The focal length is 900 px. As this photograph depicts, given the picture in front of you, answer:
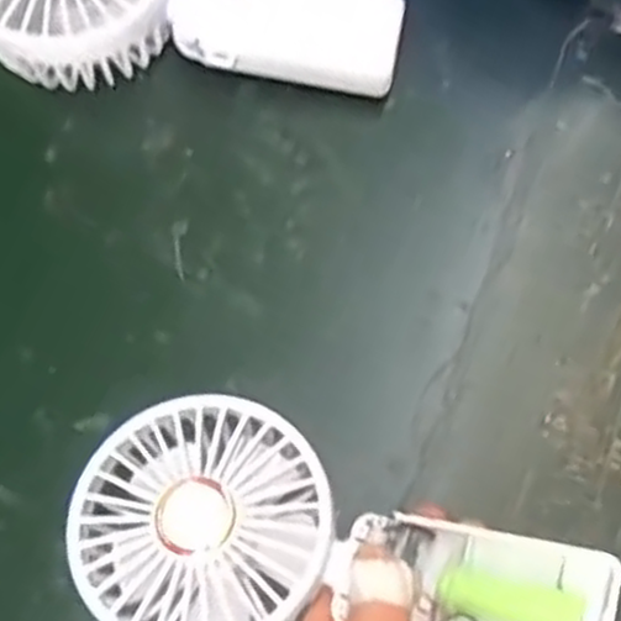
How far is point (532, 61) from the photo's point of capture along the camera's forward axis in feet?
1.338

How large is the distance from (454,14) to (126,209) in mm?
171

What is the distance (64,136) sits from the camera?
15.93 inches

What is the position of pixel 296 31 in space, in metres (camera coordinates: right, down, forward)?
(-0.005, -0.114, 0.389)

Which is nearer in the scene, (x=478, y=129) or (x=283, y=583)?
(x=283, y=583)

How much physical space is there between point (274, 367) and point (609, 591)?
15.1 cm

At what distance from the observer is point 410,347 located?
1.182 feet

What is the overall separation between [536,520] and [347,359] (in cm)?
9.7

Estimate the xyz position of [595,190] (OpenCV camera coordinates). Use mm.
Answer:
(122, -51, 382)

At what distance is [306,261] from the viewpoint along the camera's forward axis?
0.376m

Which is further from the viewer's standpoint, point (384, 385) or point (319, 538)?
point (384, 385)

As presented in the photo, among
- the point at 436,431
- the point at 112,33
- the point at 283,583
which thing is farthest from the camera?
the point at 112,33

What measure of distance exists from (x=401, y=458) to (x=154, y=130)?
181 mm

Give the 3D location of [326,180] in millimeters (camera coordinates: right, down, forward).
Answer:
(7, -55, 392)

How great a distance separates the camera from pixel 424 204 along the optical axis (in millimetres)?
383

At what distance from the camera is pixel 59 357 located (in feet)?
1.208

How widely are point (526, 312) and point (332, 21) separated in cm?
14.6

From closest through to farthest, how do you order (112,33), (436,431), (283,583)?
1. (283,583)
2. (436,431)
3. (112,33)

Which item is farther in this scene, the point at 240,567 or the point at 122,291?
the point at 122,291

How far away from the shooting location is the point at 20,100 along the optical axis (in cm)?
41.1

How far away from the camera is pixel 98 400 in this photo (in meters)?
0.361

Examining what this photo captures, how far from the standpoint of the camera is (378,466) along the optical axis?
338mm

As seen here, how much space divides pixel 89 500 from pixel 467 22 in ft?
0.870
